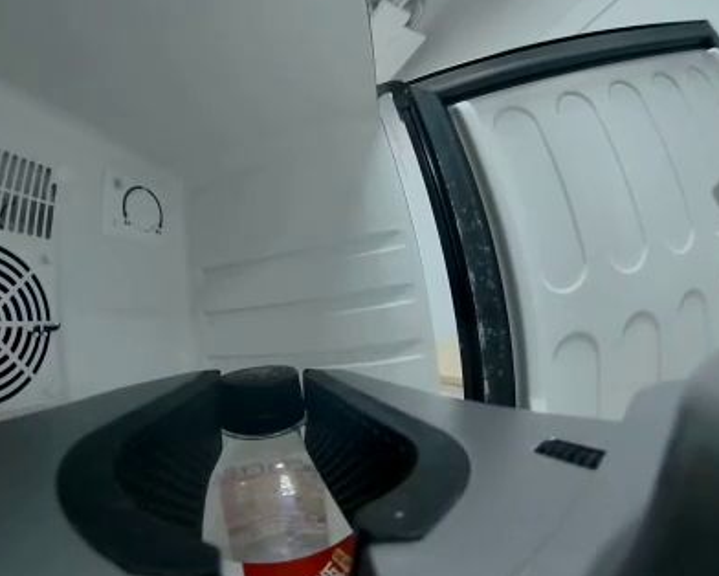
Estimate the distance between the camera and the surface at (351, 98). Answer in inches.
The estimated depth of the surface at (351, 98) from the camera is 7.0 inches.
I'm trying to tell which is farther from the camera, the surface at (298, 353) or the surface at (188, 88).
Between the surface at (298, 353) and the surface at (188, 88), the one lying at greater depth is the surface at (298, 353).
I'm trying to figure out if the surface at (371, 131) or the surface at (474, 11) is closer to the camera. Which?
Of the surface at (371, 131) and the surface at (474, 11), the camera is closer to the surface at (371, 131).
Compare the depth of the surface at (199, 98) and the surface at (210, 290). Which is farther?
Given the surface at (199, 98) and the surface at (210, 290), the farther one from the lens is the surface at (210, 290).
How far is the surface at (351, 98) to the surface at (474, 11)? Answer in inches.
The actual distance between the surface at (351, 98) and the surface at (474, 11) is close to 103.9 inches.
